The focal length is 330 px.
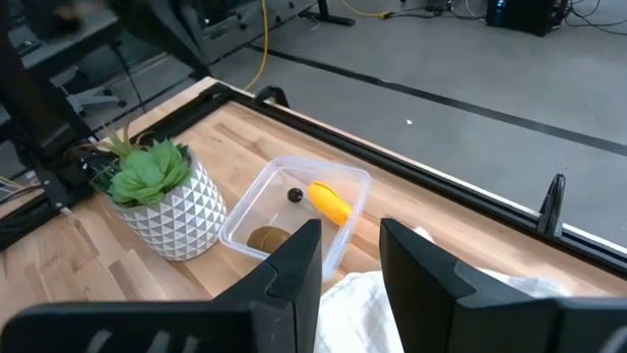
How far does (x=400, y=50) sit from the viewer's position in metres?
2.621

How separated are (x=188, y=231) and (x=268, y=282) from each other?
437 millimetres

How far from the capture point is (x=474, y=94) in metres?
2.042

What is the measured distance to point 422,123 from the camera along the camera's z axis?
1.950m

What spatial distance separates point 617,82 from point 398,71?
1287 millimetres

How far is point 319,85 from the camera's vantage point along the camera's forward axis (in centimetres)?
249.9

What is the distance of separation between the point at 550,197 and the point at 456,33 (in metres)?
2.676

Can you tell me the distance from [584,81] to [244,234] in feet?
7.603

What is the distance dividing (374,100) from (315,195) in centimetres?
186.5

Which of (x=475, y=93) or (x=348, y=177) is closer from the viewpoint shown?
(x=348, y=177)

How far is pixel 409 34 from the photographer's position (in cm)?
278.8

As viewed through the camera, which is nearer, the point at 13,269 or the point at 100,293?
the point at 100,293

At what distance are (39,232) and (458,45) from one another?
2.727 metres

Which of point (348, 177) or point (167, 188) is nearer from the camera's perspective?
point (167, 188)

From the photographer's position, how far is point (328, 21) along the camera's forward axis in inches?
131.08

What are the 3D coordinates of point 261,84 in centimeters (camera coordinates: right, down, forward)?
(-41.9, -74.5, 269.3)

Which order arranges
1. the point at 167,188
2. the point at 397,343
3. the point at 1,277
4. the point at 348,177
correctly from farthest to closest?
the point at 1,277, the point at 348,177, the point at 167,188, the point at 397,343

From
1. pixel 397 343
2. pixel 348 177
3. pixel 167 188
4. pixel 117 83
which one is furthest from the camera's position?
pixel 117 83

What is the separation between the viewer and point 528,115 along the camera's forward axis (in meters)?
1.809

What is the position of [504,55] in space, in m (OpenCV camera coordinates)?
(1.357, -0.859, 2.280)

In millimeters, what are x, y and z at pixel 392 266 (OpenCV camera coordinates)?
(21, 24, 88)

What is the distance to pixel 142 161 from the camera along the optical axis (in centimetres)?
43.4

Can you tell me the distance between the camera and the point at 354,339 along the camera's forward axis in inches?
13.60
